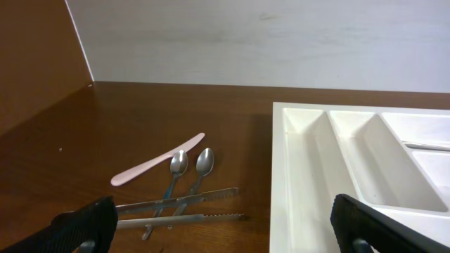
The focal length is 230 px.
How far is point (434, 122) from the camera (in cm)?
36.8
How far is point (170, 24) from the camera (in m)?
0.57
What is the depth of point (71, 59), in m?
0.62
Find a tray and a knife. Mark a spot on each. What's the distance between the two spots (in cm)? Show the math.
Tray: pixel (341, 154), depth ≈ 30.4 cm
Knife: pixel (122, 178), depth ≈ 34.5 cm
Difference across the image ≈ 31.4 cm
Depth difference = 34.5 - 30.4 = 4.1 cm
Straight-line distance = √(difference across the image² + depth difference²) = √(31.4² + 4.1²) = 31.7 cm
